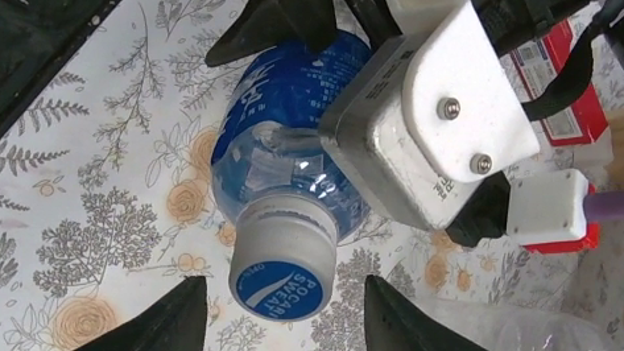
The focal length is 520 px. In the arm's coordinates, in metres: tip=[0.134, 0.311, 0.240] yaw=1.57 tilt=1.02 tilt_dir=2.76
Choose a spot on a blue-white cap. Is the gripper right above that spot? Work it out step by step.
Blue-white cap: at (282, 275)
Where the gripper would land: (284, 288)
Offset right in the image ≈ -0.005 m
Offset up in the image ≈ 0.004 m
Image right, in the arm's axes = (cos(yaw), sin(yaw)) = (cos(1.57), sin(1.57)) = (0.001, 1.000)
Image up, in the arm's axes = (-sin(yaw), cos(yaw)) = (-1.000, 0.001)
Move = offset right × image right + offset up × image up = -0.005 × (0.001, 1.000) + 0.004 × (-1.000, 0.001) = (-0.004, -0.005) m
New position = tip + move = (0.134, 0.311) + (-0.004, -0.005) = (0.130, 0.306) m
Length of the move = √((-0.004)² + (-0.005)²) = 0.006 m
Lined up (within 0.02 m)? 0.006 < 0.02, so yes
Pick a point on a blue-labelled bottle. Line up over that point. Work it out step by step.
Blue-labelled bottle: at (286, 124)
Where the gripper would land: (284, 288)
Offset right in the image ≈ 0.007 m
Offset up in the image ≈ 0.050 m
Image right, in the arm's axes = (cos(yaw), sin(yaw)) = (cos(1.57), sin(1.57)) = (0.001, 1.000)
Image up, in the arm's axes = (-sin(yaw), cos(yaw)) = (-1.000, 0.001)
Move = offset right × image right + offset up × image up = 0.007 × (0.001, 1.000) + 0.050 × (-1.000, 0.001) = (-0.050, 0.007) m
New position = tip + move = (0.134, 0.311) + (-0.050, 0.007) = (0.084, 0.318) m
Length of the move = √((-0.050)² + 0.007²) = 0.050 m
Lined up to begin with (within 0.02 m)? 0.050 ≥ 0.02, so no
